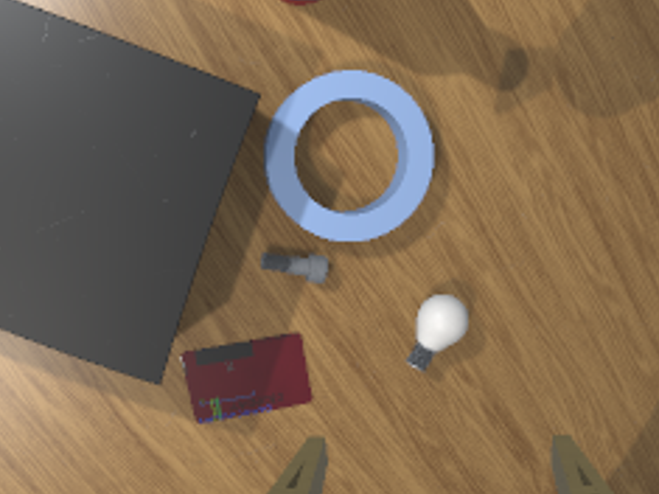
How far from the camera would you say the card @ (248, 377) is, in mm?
454mm
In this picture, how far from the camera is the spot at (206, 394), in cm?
45.0cm
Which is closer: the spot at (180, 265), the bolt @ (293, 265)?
the spot at (180, 265)
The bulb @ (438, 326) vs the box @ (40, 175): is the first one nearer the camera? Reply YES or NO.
NO
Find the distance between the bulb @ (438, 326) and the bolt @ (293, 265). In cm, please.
10.7cm
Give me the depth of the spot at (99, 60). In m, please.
0.327m
